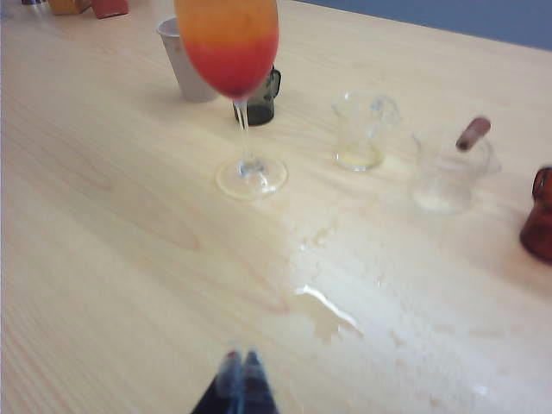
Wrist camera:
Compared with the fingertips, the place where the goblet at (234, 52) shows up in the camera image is higher.
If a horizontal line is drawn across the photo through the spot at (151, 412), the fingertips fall above it.
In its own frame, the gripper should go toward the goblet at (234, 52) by 3 centimeters left and 3 centimeters up.
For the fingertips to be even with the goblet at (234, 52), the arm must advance 24 centimeters.
